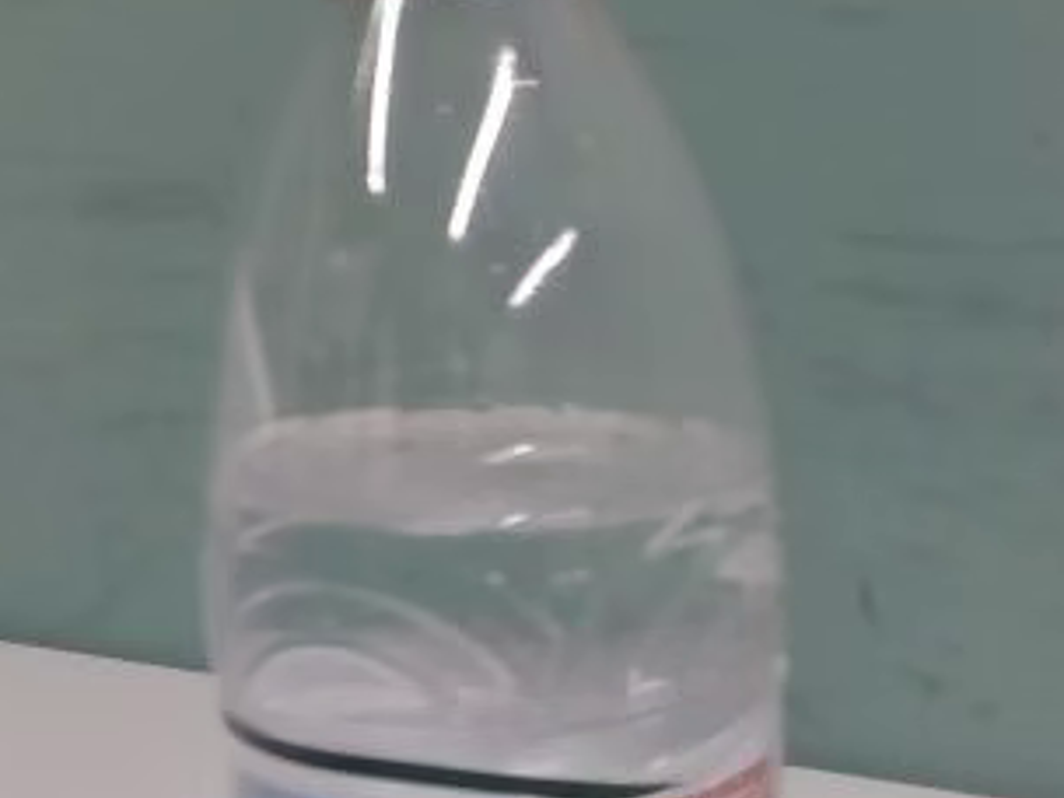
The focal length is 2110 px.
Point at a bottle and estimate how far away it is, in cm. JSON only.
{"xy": [495, 551], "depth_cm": 20.6}
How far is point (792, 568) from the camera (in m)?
0.547
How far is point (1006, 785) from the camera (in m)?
0.533
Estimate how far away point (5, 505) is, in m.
0.683
